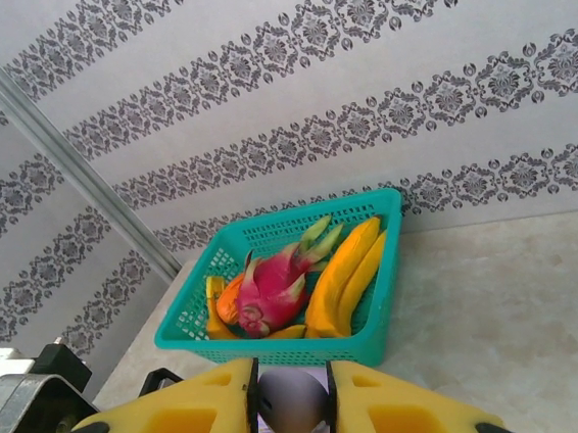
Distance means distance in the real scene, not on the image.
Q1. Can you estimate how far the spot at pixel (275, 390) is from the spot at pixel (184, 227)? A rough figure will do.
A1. 80 centimetres

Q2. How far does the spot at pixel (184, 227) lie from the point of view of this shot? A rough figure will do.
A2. 85 centimetres

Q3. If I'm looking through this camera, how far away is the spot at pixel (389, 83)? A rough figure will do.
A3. 50 centimetres

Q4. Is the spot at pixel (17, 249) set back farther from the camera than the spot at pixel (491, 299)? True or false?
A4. True

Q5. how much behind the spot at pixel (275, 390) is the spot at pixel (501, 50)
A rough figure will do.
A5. 34 centimetres

